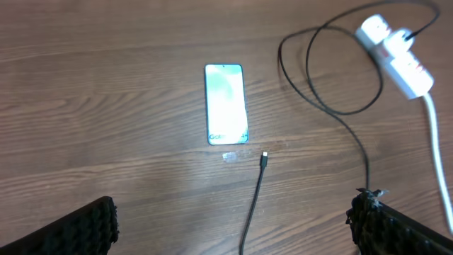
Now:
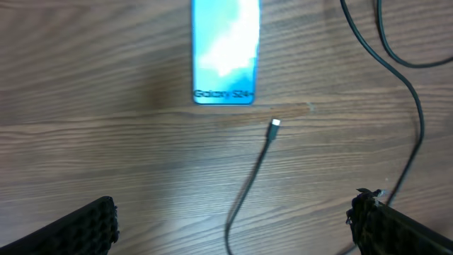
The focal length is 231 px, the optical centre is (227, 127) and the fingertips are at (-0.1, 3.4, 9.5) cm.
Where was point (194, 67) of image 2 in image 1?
[208, 121]
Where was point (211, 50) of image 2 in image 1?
[218, 110]
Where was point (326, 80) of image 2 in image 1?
[292, 125]
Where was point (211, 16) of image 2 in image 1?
[217, 93]
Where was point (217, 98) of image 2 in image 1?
[224, 139]
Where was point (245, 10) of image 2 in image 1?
[236, 89]
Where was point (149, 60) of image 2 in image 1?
[180, 118]
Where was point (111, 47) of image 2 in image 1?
[157, 112]
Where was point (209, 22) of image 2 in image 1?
[216, 95]
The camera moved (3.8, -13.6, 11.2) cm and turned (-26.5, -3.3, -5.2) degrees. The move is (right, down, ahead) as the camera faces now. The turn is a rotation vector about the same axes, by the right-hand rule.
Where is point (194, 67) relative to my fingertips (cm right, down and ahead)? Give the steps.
In image 1: (208, 121)
Lens distortion: small
Corrected for the turn = (208, 121) rotated by (26.5, 3.3, 5.2) degrees = (226, 3)
Disparity in y = 3 - 67 = -64 px
Pixels from centre = 3 - 127 = -124 px
Depth = (focal length · move down - pixels from centre · move ahead) / disparity = (231 · (-13.6) - (-124) · 11.2) / (-64) = (-3141.6 - (-1388.8)) / (-64) = -1752.8 / (-64) = 27.4 cm
Right of the camera = (x - centre x) · depth / focal length = (194 - 227) · 27.4 / 231 = -3.9 cm
Down from the camera = (y - centre y) · depth / focal length = (67 - 127) · 27.4 / 231 = -7.1 cm
Offset = (right, down, depth) - fingertips = (-3.9, -7.1, 27.4) - (-0.1, 3.4, 9.5) = (-3.8, -10.5, 17.9) cm
Between the fingers? no
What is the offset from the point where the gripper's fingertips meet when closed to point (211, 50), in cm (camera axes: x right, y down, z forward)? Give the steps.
In image 1: (218, 110)
Lens distortion: small
Corrected for the turn = (218, 110) rotated by (26.5, 3.3, 5.2) degrees = (238, -10)
Disparity in y = -10 - 50 = -60 px
Pixels from centre = -10 - 127 = -137 px
Depth = (focal length · move down - pixels from centre · move ahead) / disparity = (231 · (-13.6) - (-137) · 11.2) / (-60) = (-3141.6 - (-1534.4)) / (-60) = -1607.2 / (-60) = 26.8 cm
Right of the camera = (x - centre x) · depth / focal length = (211 - 227) · 26.8 / 231 = -1.9 cm
Down from the camera = (y - centre y) · depth / focal length = (50 - 127) · 26.8 / 231 = -8.9 cm
Offset = (right, down, depth) - fingertips = (-1.9, -8.9, 26.8) - (-0.1, 3.4, 9.5) = (-1.8, -12.3, 17.3) cm
Between the fingers? no
